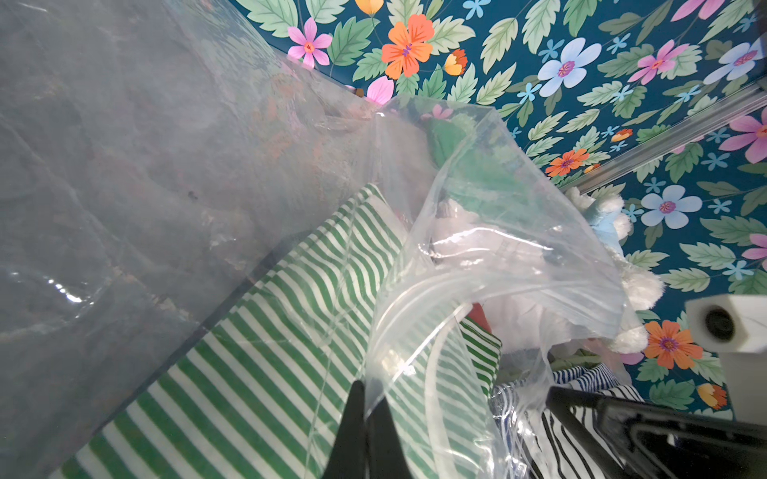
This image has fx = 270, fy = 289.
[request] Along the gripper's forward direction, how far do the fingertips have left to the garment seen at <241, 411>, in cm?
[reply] 2.3 cm
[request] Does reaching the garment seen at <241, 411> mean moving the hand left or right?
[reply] left
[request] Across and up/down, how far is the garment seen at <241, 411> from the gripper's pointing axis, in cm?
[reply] left by 6.8 cm, down by 4.7 cm
